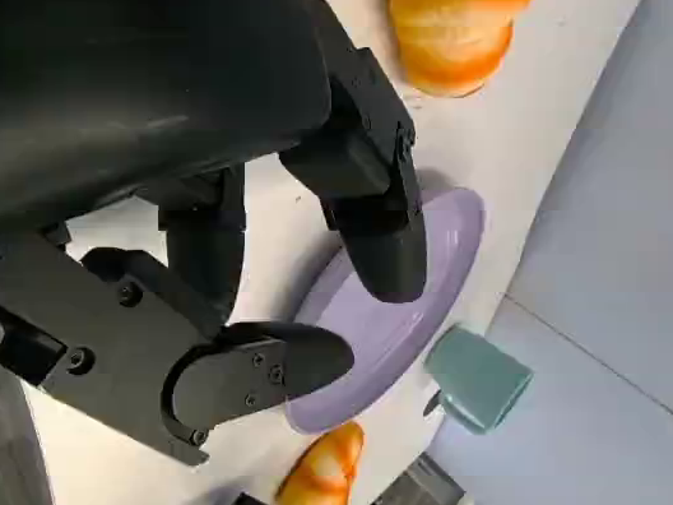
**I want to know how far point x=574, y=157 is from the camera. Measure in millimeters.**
548 mm.

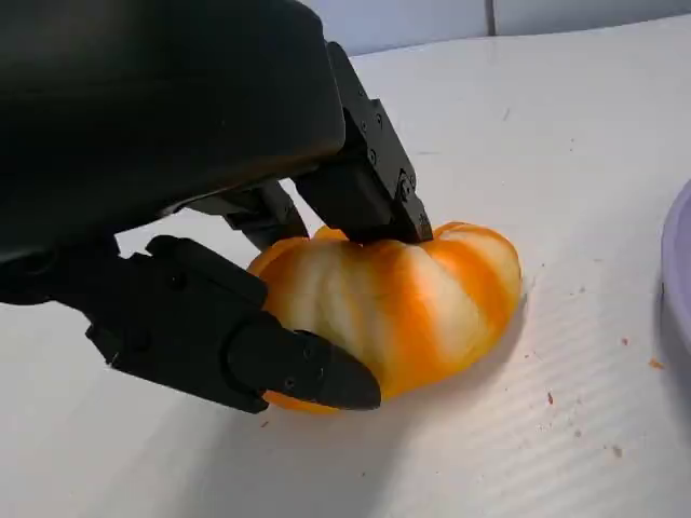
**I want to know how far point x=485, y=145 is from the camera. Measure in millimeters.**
272 mm.

